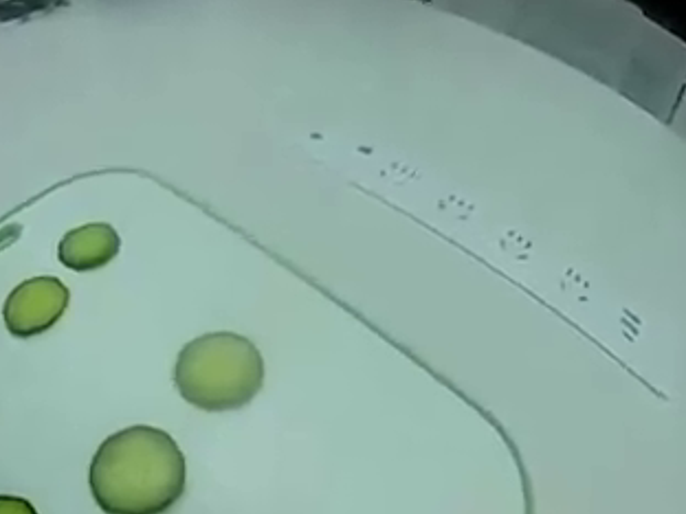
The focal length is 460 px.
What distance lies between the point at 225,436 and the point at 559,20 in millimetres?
848

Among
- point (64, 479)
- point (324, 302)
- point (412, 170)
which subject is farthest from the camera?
point (412, 170)

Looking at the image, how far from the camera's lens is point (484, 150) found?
33.8 cm

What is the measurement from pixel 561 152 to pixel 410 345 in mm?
283

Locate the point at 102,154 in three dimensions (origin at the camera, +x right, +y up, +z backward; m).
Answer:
(-0.148, 0.071, -0.262)

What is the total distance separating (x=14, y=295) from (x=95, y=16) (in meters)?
0.551

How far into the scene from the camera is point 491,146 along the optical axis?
13.61 inches

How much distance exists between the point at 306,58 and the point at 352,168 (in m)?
0.200

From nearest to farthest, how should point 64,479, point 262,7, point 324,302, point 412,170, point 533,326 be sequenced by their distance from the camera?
point 64,479, point 324,302, point 533,326, point 412,170, point 262,7

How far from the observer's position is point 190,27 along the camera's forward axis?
477 millimetres

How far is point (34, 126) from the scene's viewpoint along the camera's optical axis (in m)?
0.287

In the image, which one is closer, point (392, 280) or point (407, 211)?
point (392, 280)

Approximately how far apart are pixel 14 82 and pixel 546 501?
523 millimetres

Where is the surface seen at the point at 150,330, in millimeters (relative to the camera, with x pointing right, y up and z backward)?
(-75, -28, -169)

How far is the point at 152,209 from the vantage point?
22.1cm

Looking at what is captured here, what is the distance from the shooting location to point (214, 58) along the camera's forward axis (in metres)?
0.399

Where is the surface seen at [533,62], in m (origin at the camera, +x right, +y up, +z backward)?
(0.287, 0.295, -0.604)

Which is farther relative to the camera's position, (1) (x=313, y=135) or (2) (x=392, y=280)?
(1) (x=313, y=135)

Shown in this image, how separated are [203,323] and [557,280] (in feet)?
0.626

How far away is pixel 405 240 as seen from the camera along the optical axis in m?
0.241

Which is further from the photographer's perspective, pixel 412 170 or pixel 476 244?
pixel 412 170

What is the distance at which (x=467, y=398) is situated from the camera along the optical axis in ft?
0.573

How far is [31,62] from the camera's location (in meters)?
0.392
